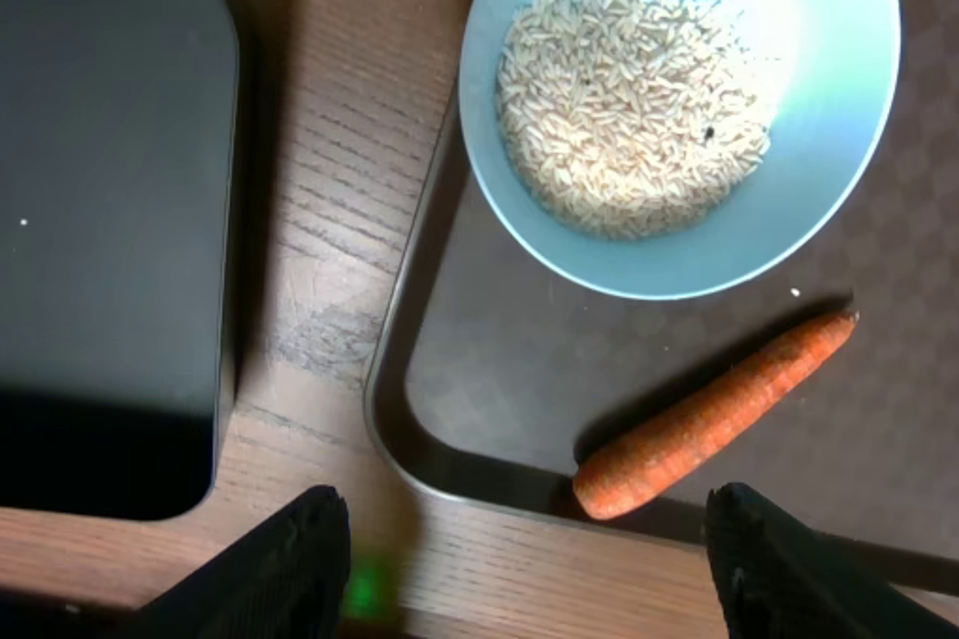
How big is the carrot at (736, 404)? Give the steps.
Real size ≈ 12.7 cm
Edge pixels: (580, 503), (851, 332)
Size in the image = √((851 − 580)² + (503 − 332)²) = 320 px
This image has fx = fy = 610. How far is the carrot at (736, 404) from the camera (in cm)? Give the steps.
Depth = focal length × real size / size in the image = 610 × 12.7 / 320 = 24.2 cm
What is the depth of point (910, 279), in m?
0.247
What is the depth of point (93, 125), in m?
0.198
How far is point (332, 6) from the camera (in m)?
0.192
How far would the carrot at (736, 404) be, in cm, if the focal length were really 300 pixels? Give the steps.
Depth = focal length × real size / size in the image = 300 × 12.7 / 320 = 11.9 cm
